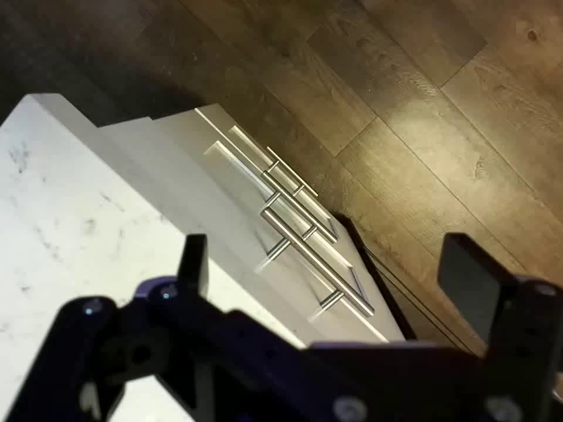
1. In this image, is the spot at [64, 202] over 0.16 metres away from the camera?
Yes
2. The spot at [515, 65] — depth?
1.118 metres
3. Does the spot at [445, 324] appear closer to the camera than the spot at [175, 67] in this picture?
No
4. depth from camera for the spot at [542, 80]
1.131 metres
5. Guess how far the spot at [516, 36] is from the lens.
1.099 metres
